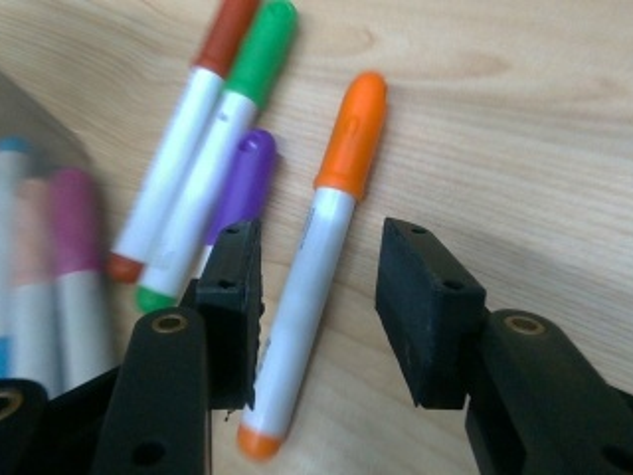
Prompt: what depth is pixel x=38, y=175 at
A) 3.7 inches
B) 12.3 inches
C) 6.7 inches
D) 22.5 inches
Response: C) 6.7 inches

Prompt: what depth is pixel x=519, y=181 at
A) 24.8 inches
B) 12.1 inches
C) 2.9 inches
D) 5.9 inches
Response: D) 5.9 inches

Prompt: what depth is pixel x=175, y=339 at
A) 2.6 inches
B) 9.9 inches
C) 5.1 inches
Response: A) 2.6 inches

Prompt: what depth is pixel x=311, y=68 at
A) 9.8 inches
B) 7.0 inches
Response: B) 7.0 inches

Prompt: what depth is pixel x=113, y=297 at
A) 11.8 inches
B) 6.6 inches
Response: B) 6.6 inches

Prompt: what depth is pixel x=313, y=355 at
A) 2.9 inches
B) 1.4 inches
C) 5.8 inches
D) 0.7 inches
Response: C) 5.8 inches

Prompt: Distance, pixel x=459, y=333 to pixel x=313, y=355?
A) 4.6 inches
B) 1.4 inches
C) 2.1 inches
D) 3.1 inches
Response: D) 3.1 inches

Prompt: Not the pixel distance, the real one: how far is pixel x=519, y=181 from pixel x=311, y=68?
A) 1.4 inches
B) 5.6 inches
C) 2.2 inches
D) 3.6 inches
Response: D) 3.6 inches

